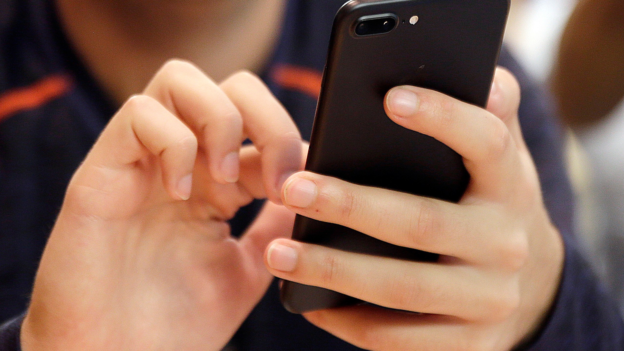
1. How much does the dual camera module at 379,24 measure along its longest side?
2.9 cm.
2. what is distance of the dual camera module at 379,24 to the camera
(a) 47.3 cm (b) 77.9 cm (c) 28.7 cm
c
